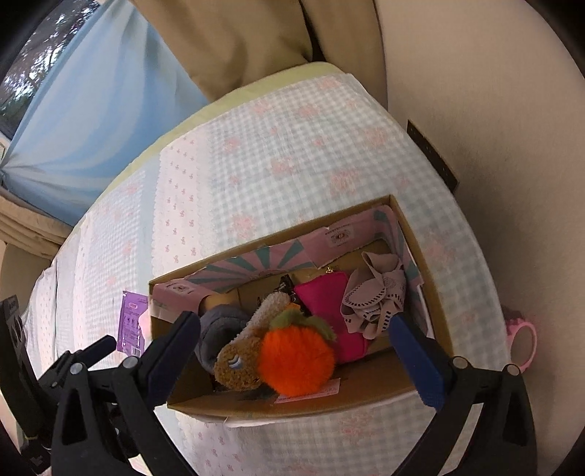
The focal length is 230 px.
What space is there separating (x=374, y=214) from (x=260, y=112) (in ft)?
1.301

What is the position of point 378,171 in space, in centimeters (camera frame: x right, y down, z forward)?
(13.1, -11.8, 31.2)

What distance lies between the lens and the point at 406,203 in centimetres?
28.2

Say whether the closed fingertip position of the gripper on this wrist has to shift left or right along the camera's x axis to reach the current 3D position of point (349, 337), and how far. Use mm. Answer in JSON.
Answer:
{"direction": "right", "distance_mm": 58}

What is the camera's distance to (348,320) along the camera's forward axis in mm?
207

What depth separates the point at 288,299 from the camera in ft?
0.838

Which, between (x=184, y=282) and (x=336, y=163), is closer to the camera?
(x=184, y=282)

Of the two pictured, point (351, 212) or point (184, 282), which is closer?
point (351, 212)

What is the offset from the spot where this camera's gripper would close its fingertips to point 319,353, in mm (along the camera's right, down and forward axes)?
(23, 61, 64)

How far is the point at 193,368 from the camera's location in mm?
261

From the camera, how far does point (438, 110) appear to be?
37.2 cm

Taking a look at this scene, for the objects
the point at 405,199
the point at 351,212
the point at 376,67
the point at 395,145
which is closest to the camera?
the point at 351,212

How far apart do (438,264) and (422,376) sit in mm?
222

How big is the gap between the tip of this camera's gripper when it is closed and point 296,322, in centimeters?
9.1

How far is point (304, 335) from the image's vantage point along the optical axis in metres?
0.200

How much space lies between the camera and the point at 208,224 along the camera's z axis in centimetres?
38.4

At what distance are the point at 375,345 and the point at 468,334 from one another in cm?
12.6

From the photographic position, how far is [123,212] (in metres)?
0.518

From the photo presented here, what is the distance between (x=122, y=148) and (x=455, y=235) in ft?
3.867

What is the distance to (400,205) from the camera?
28.4 cm

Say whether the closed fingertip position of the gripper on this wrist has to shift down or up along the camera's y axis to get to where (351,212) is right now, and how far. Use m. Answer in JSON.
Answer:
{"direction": "up", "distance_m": 0.071}

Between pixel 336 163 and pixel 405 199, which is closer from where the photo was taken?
pixel 405 199

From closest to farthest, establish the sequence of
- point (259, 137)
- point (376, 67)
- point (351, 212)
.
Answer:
point (351, 212), point (259, 137), point (376, 67)

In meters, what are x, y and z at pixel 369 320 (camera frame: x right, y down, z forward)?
(0.072, 0.068, 0.197)

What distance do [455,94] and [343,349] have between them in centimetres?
51.2

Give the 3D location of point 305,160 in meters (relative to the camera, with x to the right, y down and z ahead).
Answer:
(0.021, -0.150, 0.361)

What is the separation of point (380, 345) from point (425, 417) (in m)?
0.127
